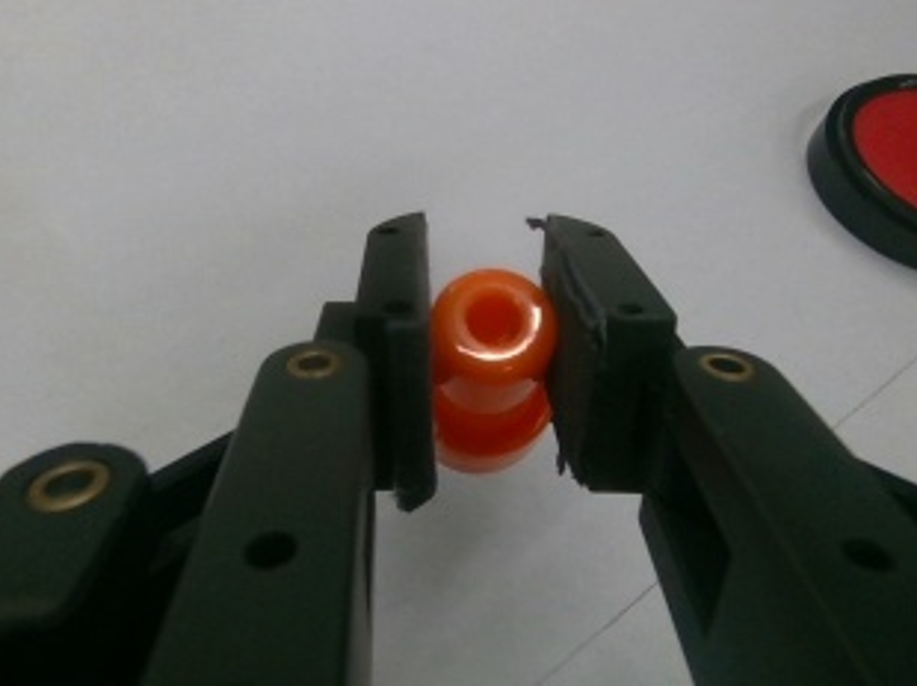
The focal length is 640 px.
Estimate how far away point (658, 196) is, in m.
0.181
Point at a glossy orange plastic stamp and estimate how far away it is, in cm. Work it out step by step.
Position in the image: (495, 326)
Endpoints: (493, 270), (493, 468)
Size in the image = 468 - 270 = 198 px
Actual size ≈ 3.4 cm
Depth = focal length × actual size / size in the image = 640 × 3.4 / 198 = 11.0 cm
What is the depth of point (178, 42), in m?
0.202
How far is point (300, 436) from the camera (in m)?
0.066
